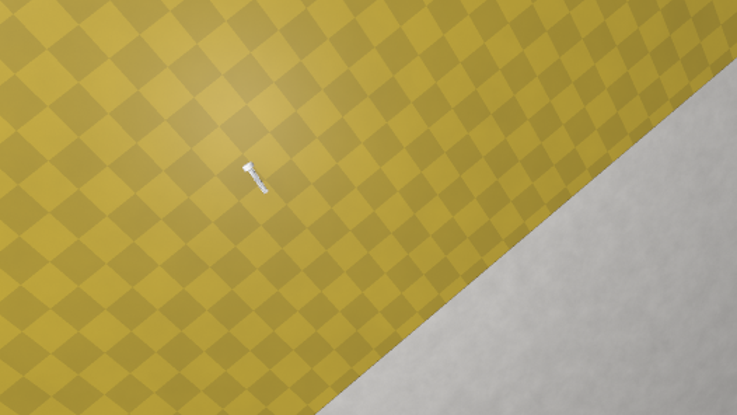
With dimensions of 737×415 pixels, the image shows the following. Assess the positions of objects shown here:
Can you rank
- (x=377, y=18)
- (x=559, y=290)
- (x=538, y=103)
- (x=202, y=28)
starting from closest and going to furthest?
(x=202, y=28), (x=377, y=18), (x=538, y=103), (x=559, y=290)

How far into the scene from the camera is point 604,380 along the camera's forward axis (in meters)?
1.435

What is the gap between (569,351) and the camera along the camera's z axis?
136.9 cm

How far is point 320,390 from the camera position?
15.11 inches

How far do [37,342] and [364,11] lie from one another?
0.312 meters

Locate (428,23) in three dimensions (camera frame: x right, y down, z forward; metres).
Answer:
(0.042, -0.129, 0.338)

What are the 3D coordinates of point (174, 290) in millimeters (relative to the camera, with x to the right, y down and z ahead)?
(-136, 59, 333)

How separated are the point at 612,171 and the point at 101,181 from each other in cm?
125.8

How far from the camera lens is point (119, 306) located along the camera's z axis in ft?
1.067

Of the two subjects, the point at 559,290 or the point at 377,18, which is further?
the point at 559,290

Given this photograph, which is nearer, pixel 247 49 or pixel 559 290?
pixel 247 49

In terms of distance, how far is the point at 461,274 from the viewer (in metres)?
0.394

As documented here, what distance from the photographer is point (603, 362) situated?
141.6cm

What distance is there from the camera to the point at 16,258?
30.1 centimetres

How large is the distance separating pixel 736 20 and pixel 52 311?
0.575 metres

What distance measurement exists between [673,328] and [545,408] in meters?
0.470

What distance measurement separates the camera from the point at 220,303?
344 mm
